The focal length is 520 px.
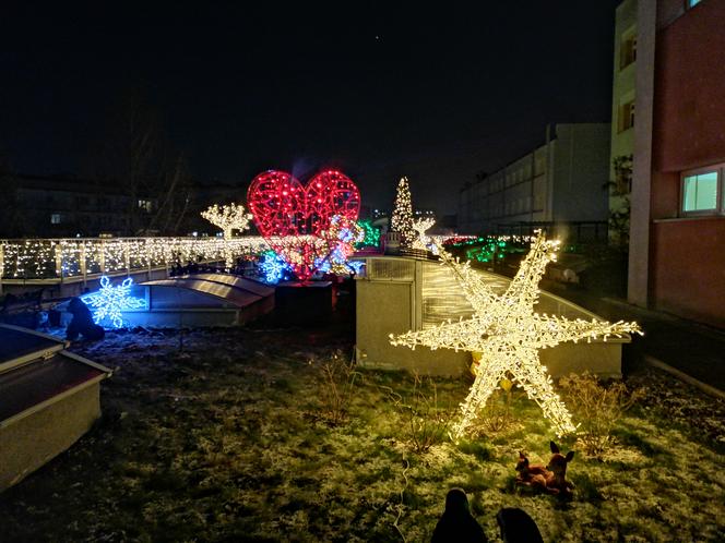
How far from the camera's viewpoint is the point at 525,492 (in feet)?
14.0

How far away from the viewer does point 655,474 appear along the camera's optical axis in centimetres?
459

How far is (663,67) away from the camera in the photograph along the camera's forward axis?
40.3ft

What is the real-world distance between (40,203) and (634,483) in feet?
214

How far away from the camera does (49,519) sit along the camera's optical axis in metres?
3.84

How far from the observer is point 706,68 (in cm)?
1068

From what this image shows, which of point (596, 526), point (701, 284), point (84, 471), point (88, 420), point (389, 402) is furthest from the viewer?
point (701, 284)

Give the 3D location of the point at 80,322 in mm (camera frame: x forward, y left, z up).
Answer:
(10031, 5403, -972)

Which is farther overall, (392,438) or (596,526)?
(392,438)

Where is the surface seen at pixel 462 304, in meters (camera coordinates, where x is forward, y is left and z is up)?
(7.82, -1.49, -0.50)

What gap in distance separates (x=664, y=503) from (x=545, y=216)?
36250 mm

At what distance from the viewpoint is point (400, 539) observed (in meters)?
3.67

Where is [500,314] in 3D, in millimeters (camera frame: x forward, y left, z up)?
(5320, -1402, -438)

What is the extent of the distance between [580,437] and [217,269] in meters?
19.4

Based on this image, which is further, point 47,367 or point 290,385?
point 290,385

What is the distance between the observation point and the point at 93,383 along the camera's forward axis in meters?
5.38

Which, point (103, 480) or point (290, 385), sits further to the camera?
point (290, 385)

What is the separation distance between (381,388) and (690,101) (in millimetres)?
9518

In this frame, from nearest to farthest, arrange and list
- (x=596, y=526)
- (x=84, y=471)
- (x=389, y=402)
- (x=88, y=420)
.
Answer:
(x=596, y=526), (x=84, y=471), (x=88, y=420), (x=389, y=402)

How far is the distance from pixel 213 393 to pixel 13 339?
2.43 metres

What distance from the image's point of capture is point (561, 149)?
35.6m

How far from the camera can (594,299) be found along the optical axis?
15.3m

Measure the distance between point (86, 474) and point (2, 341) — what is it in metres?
1.60
